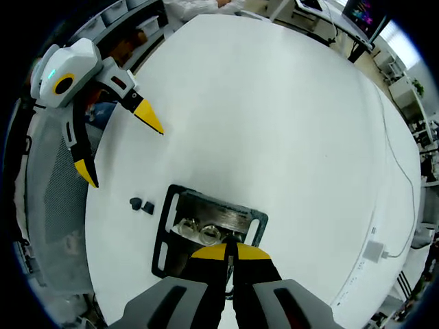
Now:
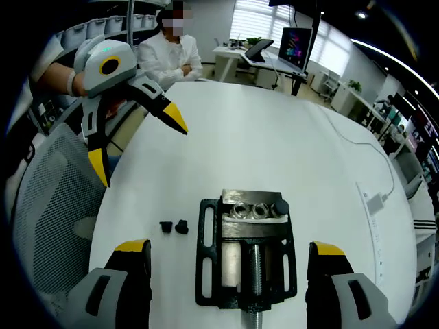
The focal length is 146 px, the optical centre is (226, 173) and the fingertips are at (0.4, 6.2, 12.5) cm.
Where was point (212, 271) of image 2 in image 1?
[167, 254]
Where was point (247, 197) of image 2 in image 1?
[204, 213]
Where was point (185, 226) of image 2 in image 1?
[152, 209]
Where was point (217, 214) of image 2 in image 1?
[179, 210]
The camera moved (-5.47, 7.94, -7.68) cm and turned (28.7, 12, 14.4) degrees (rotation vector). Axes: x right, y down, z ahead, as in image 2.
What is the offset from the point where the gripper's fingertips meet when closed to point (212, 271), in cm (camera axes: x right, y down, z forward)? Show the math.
Same point in image 1: (167, 254)
Lens distortion: too large to triangulate
Depth by eye ≈ 15.4 cm
Right of the camera ≈ -1.8 cm
Down from the camera ≈ 12.3 cm
Offset = (right, down, depth) - fingertips = (-1.8, 12.3, 15.4) - (0.4, 6.2, 12.5) = (-2.2, 6.1, 2.9) cm
Would closing now pinch that exact spot? no
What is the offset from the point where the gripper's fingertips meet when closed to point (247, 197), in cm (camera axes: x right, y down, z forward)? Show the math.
Same point in image 1: (204, 213)
Lens distortion: small
With the camera's turn undone = (204, 213) rotated by (-28.7, -12, -14.4) degrees = (184, 332)
Shift in y = 332 - 197 = 135 px
Pixels from centre = 332 - 173 = 159 px
Depth = (focal length × move down - pixels from centre × move ahead) / shift = (146 × 7.94 - 159 × (-7.68)) / 135 = (1159.24 - (-1221.12)) / 135 = 2380.36 / 135 = 17.6 cm
Right of the camera = (x - centre x) × depth / focal length = (247 - 226) × 17.6 / 146 = 2.5 cm
Down from the camera = (y - centre y) × depth / focal length = (197 - 173) × 17.6 / 146 = 2.9 cm
Offset = (right, down, depth) - fingertips = (2.5, 2.9, 17.6) - (0.4, 6.2, 12.5) = (2.1, -3.3, 5.1) cm
Would closing now pinch that exact spot? no
